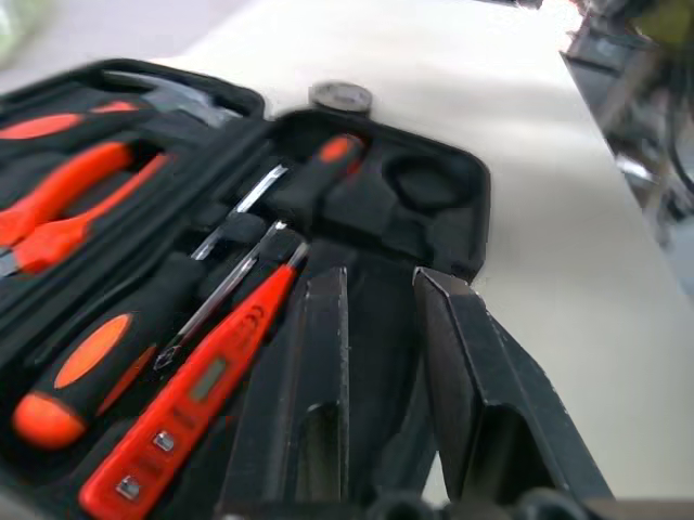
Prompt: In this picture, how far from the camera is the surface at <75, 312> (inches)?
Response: 6.1 in

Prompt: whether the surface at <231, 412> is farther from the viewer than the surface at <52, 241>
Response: Nope

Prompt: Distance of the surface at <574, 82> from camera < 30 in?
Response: Yep

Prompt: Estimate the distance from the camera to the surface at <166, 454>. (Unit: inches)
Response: 5.0 in

